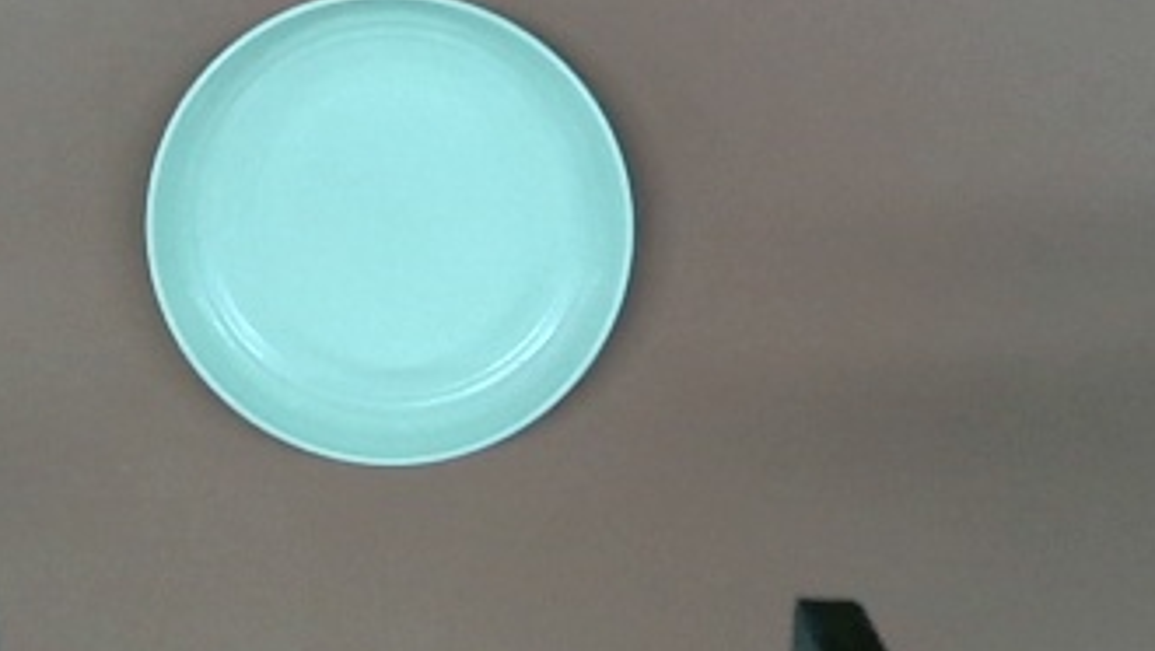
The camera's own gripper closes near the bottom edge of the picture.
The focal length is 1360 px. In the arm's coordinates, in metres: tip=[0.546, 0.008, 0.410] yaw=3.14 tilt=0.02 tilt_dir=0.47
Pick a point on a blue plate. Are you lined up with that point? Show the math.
Blue plate: at (390, 215)
Spot straight below the gripper: (473, 158)
Error right in the picture ≈ -0.035 m
Error up in the picture ≈ -0.024 m
Picture right, in the arm's axes = (cos(yaw), sin(yaw)) = (cos(3.14), sin(3.14)) = (-1.000, 0.002)
Picture up, in the arm's axes = (-sin(yaw), cos(yaw)) = (-0.002, -1.000)
Move = error right × picture right + error up × picture up = -0.035 × (-1.000, 0.002) + (-0.024) × (-0.002, -1.000) = (0.035, 0.024) m
New position = tip + move = (0.546, 0.008) + (0.035, 0.024) = (0.581, 0.032) m
Length of the move = √(0.035² + 0.024²) = 0.042 m
Lined up (within 0.02 m)? 0.042 ≥ 0.02, so no
